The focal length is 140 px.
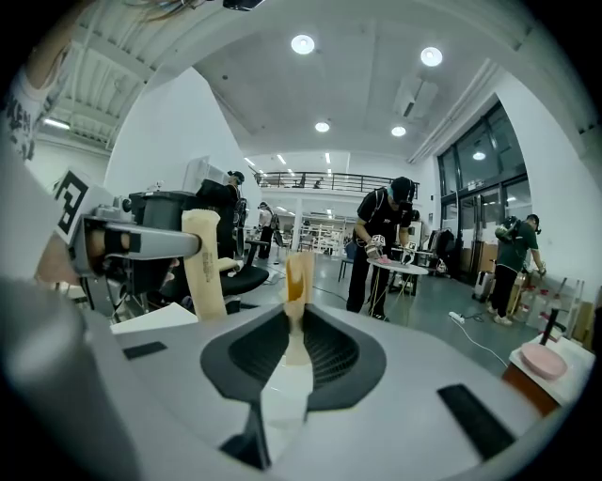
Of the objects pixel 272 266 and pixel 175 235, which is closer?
pixel 175 235

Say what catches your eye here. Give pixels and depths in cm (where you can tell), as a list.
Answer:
- small round white table (404,268): 87.3 cm
- glossy grey floor (442,305)
- high white ceiling (357,85)

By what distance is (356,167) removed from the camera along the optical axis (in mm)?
5901

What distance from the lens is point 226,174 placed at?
8.998 ft

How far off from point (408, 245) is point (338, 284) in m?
1.60

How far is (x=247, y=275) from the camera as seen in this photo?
1.05 metres

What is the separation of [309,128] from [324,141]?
902mm

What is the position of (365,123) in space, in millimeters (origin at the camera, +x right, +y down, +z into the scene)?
(2537, -4405, 4419)

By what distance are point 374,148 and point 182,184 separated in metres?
6.97

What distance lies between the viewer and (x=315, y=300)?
5.545ft

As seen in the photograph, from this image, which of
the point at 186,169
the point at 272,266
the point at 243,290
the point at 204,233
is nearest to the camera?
the point at 204,233

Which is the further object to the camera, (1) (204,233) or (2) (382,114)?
(2) (382,114)

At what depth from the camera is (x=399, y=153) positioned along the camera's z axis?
195.27 inches

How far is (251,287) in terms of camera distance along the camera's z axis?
37.77 inches

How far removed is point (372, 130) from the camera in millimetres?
4596

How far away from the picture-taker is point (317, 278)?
2.58 metres

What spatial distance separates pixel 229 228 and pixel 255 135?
6.86m

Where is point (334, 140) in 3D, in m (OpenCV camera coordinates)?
(1.497, -4.250, 5.551)
